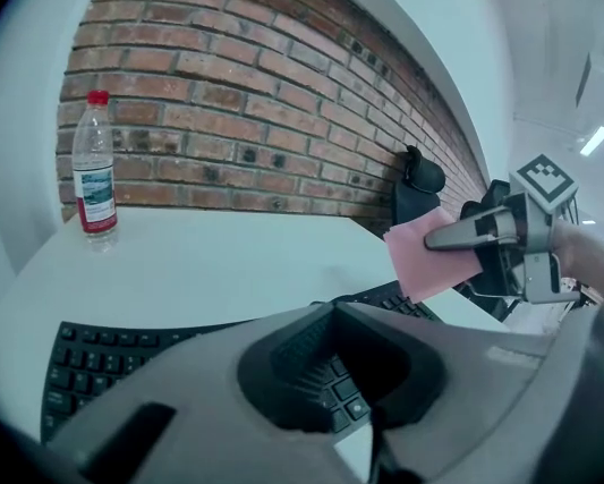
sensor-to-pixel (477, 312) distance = 250 mm
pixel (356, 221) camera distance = 670 mm
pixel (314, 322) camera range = 88 mm
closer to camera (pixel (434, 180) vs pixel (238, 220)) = Pixel (238, 220)
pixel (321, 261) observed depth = 337 mm
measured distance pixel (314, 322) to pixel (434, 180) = 797 mm
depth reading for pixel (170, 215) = 346 mm
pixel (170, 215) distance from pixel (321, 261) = 348 mm
